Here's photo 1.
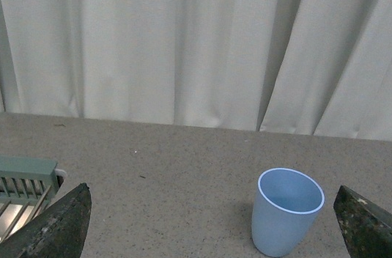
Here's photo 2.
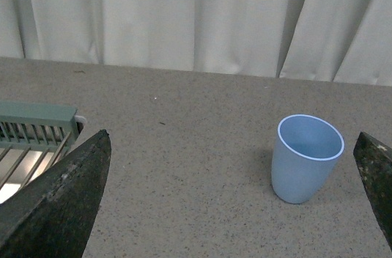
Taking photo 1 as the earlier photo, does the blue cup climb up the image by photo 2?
yes

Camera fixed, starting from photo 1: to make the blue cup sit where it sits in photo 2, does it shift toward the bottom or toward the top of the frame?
toward the top

